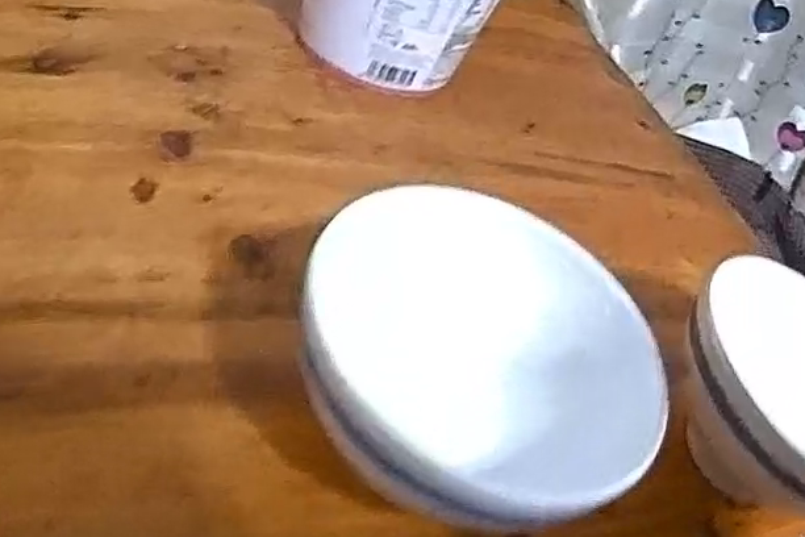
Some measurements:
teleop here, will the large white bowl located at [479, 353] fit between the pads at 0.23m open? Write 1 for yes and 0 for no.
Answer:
1
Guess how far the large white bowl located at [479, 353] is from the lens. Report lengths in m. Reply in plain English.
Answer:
Measured from the camera, the large white bowl located at [479, 353] is 0.248m away.
